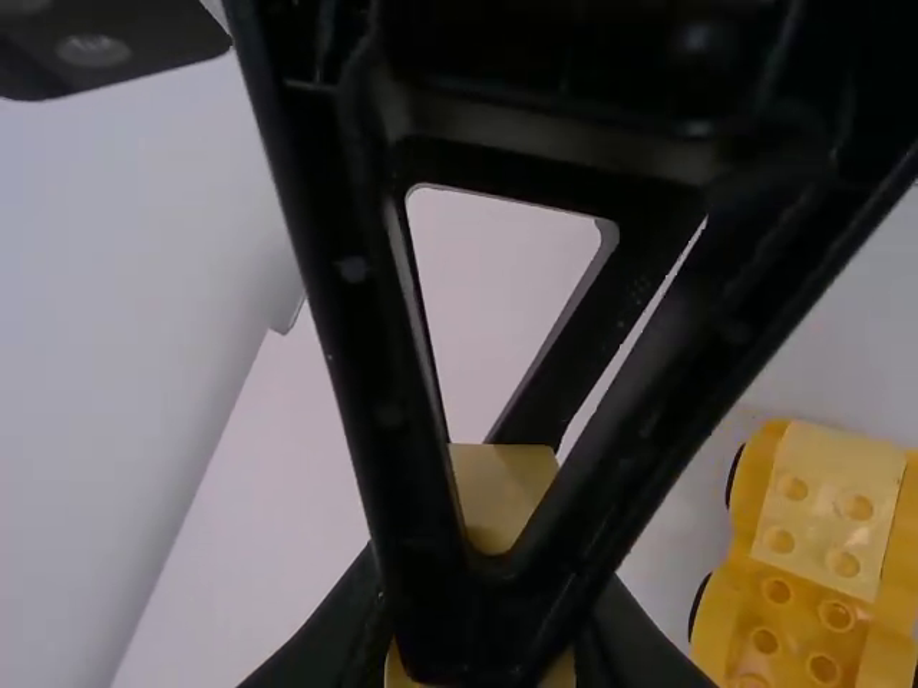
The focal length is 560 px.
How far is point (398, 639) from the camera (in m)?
0.063
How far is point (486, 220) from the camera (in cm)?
33.3
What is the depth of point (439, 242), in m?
0.351
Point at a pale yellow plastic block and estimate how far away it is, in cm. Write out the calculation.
Pixel: (836, 480)
Endpoints: (812, 581), (848, 434)
Apparent span = sqrt((848 - 812)^2 + (581 - 434)^2) = 151 px
True span ≈ 4.6 cm
Depth = focal length * true span / apparent span = 560 * 4.6 / 151 = 17.1 cm
